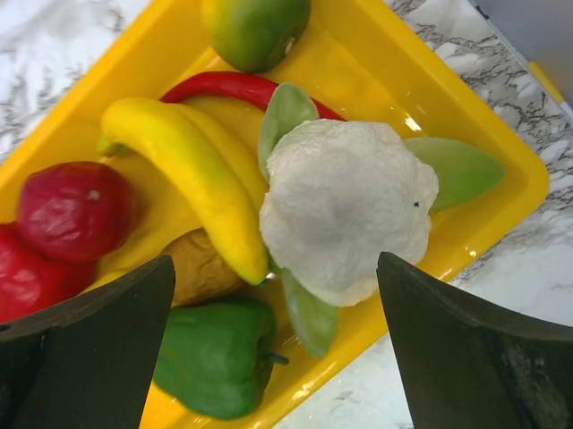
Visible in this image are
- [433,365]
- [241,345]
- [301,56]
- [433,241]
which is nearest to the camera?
[433,365]

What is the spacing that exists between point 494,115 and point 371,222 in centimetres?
9.5

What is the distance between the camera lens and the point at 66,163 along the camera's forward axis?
9.11 inches

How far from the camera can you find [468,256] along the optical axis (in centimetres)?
19.6

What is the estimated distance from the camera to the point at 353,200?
0.572 ft

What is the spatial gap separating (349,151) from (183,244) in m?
0.131

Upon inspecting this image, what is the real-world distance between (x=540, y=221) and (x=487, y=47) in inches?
5.11

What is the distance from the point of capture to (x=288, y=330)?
0.864ft

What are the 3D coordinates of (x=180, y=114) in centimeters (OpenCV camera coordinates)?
(-6.6, -6.2, 21.5)

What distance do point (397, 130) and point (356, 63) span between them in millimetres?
58

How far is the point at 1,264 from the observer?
228 millimetres

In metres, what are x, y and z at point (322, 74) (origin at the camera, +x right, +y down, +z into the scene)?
(0.025, -0.106, 0.261)

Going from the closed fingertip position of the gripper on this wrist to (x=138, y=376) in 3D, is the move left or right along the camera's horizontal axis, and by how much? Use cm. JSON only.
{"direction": "left", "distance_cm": 4.2}

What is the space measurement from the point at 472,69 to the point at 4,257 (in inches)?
13.63

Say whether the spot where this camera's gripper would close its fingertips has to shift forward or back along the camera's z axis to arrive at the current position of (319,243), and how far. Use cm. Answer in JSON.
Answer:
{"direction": "forward", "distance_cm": 3.5}

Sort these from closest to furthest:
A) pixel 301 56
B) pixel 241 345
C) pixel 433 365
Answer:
pixel 433 365 < pixel 241 345 < pixel 301 56

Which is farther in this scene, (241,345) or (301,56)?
(301,56)

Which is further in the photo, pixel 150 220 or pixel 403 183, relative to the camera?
pixel 150 220

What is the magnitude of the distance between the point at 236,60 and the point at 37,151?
0.478ft

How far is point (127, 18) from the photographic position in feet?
0.941

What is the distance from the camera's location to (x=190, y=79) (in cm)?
25.7

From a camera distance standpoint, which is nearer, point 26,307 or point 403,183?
point 403,183

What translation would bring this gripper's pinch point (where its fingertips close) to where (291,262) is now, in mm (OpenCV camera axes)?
(8, 7, 54)

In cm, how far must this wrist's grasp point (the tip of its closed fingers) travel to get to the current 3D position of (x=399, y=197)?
7.3

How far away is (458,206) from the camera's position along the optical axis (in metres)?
0.230

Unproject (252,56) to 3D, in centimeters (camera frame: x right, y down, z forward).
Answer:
(-2.4, -10.3, 22.5)

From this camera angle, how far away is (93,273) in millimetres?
270
